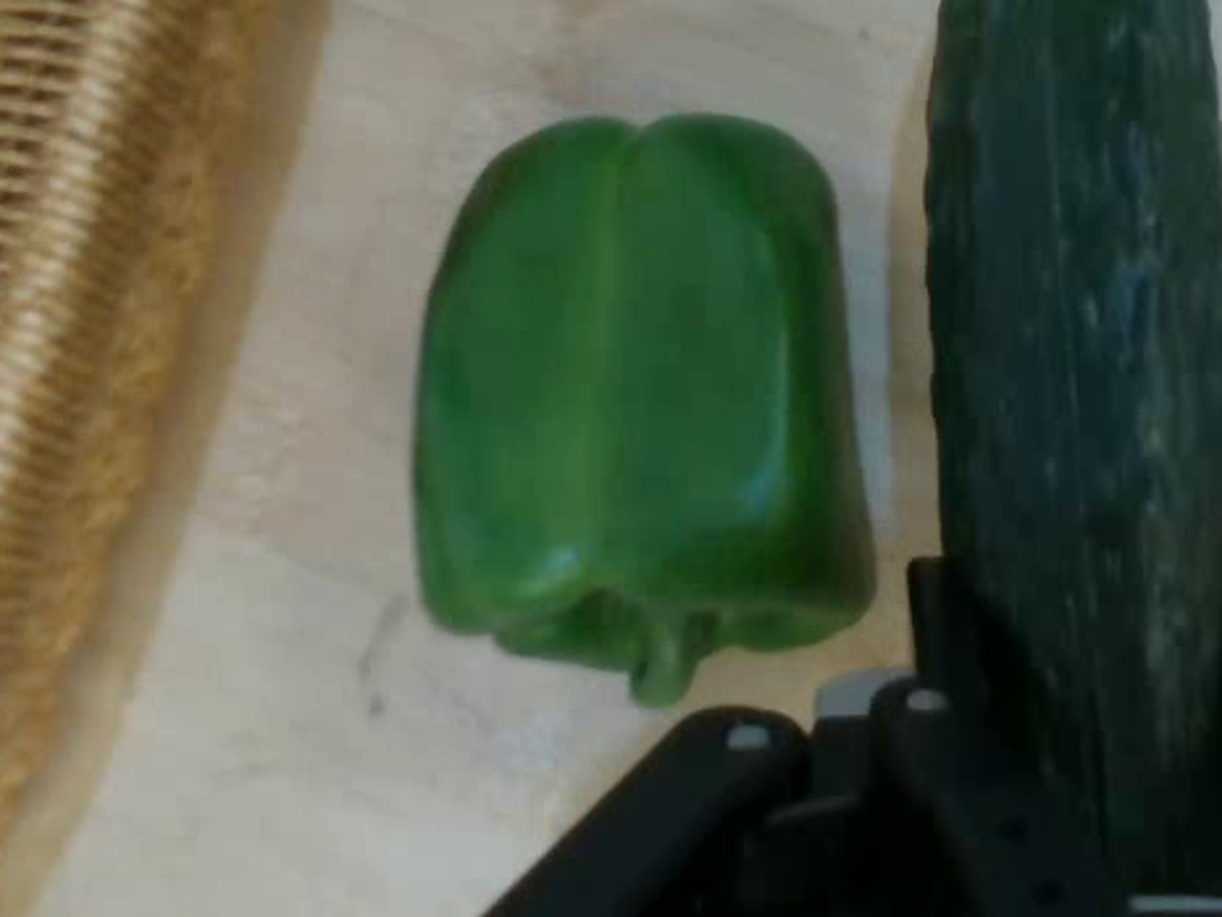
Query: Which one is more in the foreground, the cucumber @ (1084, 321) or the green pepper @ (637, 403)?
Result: the cucumber
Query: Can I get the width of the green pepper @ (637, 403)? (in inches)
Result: 2.5 in
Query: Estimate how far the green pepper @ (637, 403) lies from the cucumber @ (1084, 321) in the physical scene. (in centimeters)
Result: 8.2 cm
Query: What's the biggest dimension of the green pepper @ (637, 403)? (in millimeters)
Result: 94 mm
